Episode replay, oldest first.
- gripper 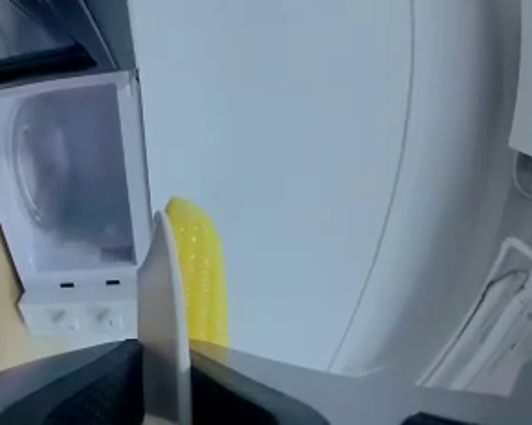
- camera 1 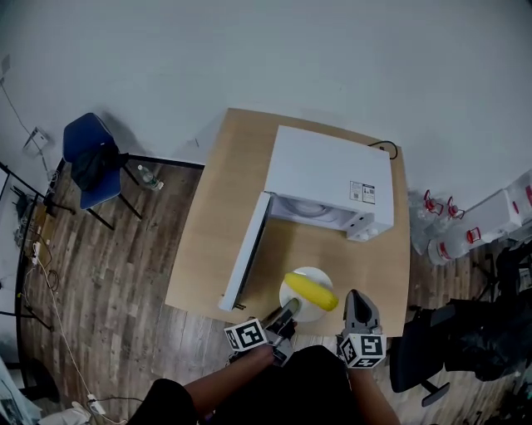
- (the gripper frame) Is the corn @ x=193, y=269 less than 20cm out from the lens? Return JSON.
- {"result": true}
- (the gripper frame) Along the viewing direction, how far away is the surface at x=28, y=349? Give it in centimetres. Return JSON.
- {"result_cm": 32.1}
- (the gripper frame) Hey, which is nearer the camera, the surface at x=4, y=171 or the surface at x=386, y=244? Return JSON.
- {"result": "surface at x=4, y=171"}
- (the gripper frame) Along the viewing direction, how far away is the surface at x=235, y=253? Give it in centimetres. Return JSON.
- {"result_cm": 113.0}
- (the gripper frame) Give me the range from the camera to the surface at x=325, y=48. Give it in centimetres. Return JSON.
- {"result_cm": 92.7}
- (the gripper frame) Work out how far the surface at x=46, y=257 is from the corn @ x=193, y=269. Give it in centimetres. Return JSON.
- {"result_cm": 35.3}
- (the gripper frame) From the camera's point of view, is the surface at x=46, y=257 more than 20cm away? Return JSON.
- {"result": true}
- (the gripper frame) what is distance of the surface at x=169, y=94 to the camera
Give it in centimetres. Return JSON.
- {"result_cm": 76.8}
